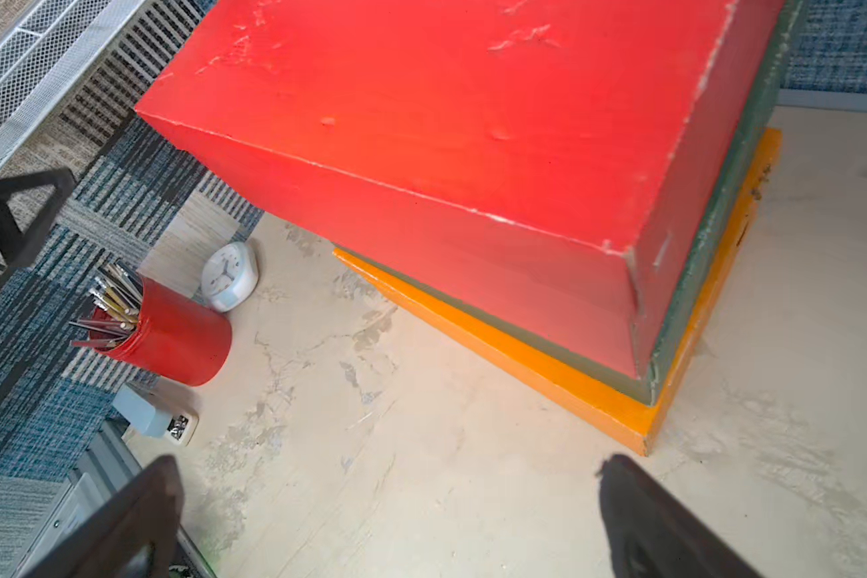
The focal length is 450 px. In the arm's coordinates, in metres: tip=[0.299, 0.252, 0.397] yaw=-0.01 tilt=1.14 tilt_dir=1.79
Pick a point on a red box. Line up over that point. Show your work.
Red box: at (462, 77)
Where the gripper would land: (597, 560)
Error right in the image ≈ 0.022 m (as if seen from straight overhead; perspective puts the point's pixel left of the landing spot)
Error up in the image ≈ 0.135 m
Image right, in the arm's axes = (cos(yaw), sin(yaw)) = (cos(-0.01), sin(-0.01)) = (1.000, -0.010)
Image up, in the arm's axes = (-sin(yaw), cos(yaw)) = (0.010, 1.000)
Move = error right × image right + error up × image up = 0.022 × (1.000, -0.010) + 0.135 × (0.010, 1.000) = (0.023, 0.135) m
Goal = tip + move = (0.299, 0.252) + (0.023, 0.135) = (0.322, 0.387) m
Distance to move = √(0.023² + 0.135²) = 0.137 m
Lined up before the move (within 0.02 m)? 0.137 ≥ 0.02, so no
